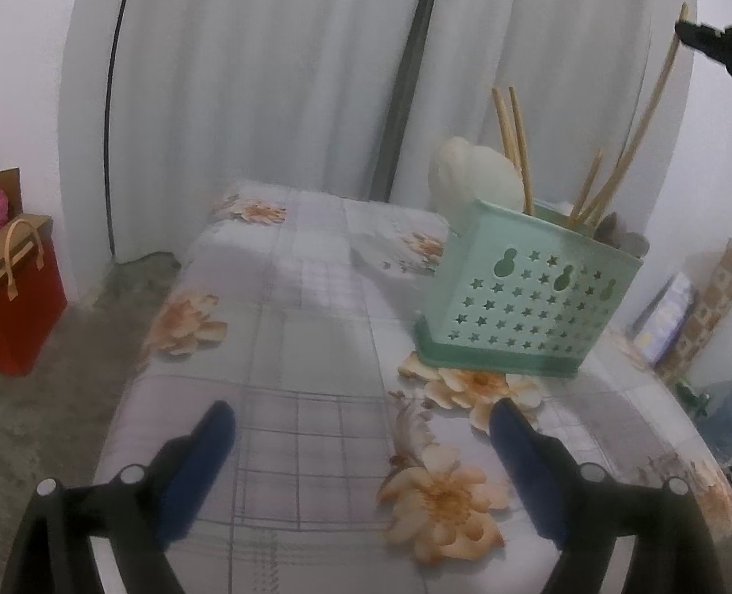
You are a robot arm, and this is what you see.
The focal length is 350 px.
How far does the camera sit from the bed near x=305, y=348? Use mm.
I'd estimate 269 millimetres.
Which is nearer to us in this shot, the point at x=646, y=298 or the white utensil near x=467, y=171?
The white utensil near x=467, y=171 is nearer.
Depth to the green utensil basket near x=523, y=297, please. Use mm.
I'd estimate 253 millimetres.
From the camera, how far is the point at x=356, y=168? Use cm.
It's roughly 110.6 centimetres from the lens.
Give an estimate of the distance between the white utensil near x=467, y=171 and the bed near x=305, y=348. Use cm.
Around 18.1 centimetres.
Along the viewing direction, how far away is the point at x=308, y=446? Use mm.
194 millimetres.
